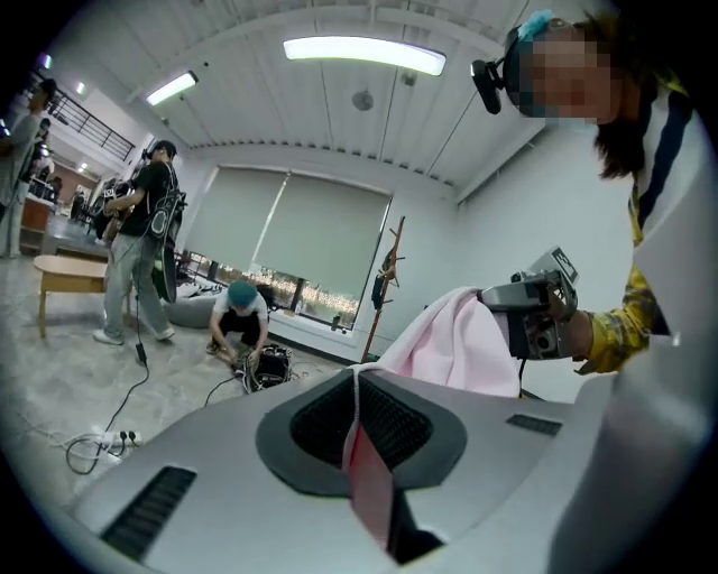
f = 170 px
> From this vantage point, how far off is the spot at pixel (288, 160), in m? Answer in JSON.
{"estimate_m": 2.254}
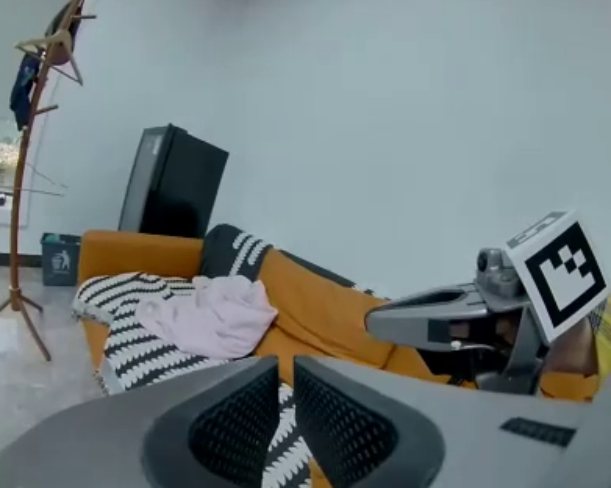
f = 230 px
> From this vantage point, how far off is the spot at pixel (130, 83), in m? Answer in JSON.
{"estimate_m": 1.131}
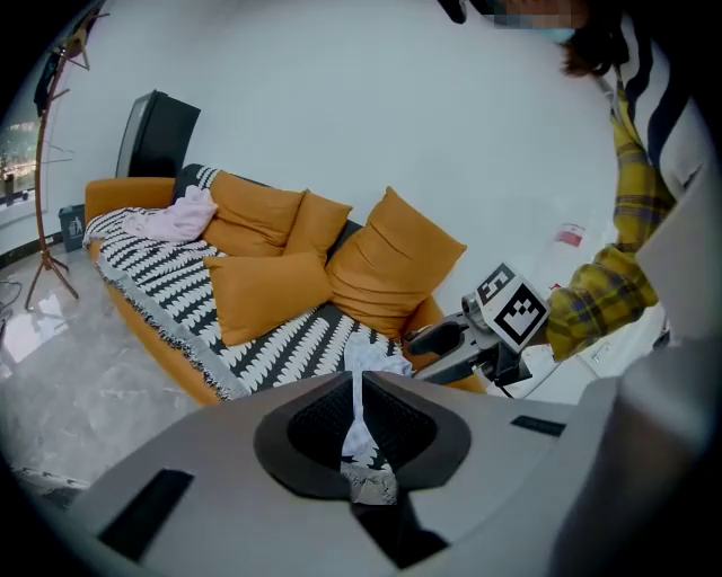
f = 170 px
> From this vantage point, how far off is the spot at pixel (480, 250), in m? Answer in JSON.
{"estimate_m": 0.680}
